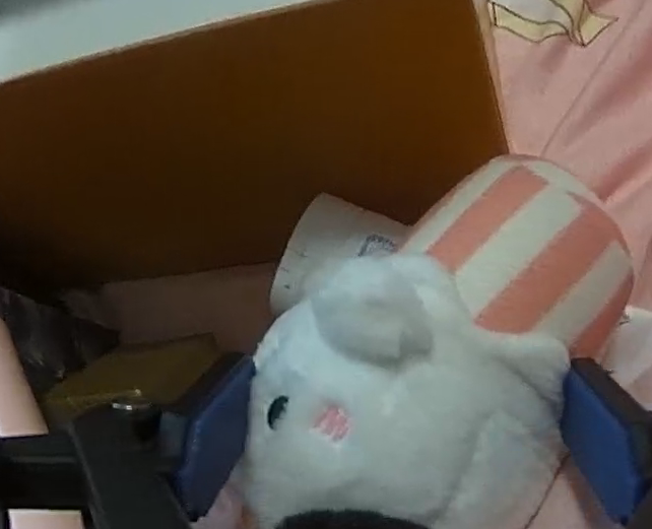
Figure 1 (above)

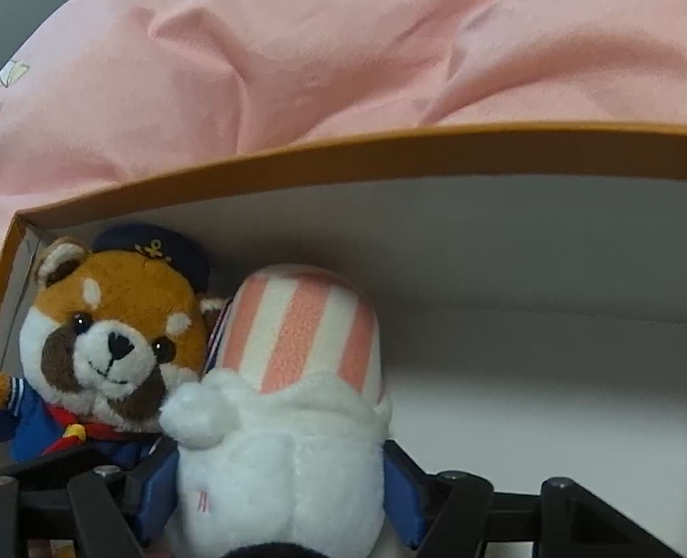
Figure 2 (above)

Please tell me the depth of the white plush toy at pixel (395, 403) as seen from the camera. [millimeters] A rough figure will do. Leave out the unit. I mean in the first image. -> 143
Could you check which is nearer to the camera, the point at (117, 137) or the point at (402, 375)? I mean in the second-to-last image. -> point at (402, 375)
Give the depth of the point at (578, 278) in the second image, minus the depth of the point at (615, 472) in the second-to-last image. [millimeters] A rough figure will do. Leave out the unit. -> 45
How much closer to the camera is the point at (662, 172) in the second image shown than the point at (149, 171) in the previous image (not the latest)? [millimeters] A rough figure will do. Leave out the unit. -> 147
